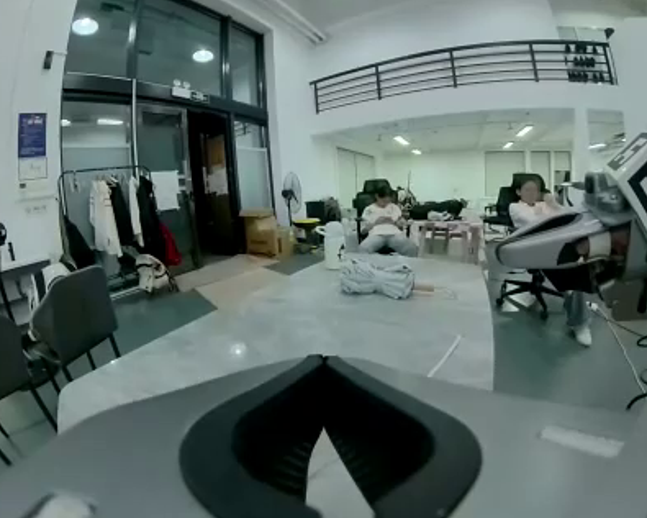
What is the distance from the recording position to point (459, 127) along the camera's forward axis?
4.273m

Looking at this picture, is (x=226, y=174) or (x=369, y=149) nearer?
(x=226, y=174)

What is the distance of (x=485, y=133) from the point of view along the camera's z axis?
173.07 inches

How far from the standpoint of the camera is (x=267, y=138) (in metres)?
4.237

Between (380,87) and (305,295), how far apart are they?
16.145ft

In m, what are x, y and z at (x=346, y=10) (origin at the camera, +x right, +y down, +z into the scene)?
(0.483, -4.879, 3.499)

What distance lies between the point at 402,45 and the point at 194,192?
15.435 ft

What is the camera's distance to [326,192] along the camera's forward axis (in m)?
5.583

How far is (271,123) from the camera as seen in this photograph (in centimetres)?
410.3

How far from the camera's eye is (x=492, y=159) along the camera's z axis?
5.092m

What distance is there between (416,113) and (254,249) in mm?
3720

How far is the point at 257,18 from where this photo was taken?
3.130 meters

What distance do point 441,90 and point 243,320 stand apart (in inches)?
188.86

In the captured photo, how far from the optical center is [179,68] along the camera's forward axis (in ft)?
8.592

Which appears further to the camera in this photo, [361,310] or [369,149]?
[369,149]

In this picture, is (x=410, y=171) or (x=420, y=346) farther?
(x=410, y=171)

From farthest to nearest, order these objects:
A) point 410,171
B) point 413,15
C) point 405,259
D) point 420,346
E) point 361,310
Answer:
1. point 410,171
2. point 413,15
3. point 405,259
4. point 361,310
5. point 420,346

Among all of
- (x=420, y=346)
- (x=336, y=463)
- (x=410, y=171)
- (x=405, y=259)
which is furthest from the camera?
(x=410, y=171)

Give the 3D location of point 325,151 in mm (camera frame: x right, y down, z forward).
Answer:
(44, -2484, 5382)

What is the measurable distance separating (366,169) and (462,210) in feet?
17.256

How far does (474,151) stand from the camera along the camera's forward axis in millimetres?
5173

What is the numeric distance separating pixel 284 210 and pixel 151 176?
7.702 feet

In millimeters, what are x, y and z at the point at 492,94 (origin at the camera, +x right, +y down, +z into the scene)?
(2837, -2680, 3118)
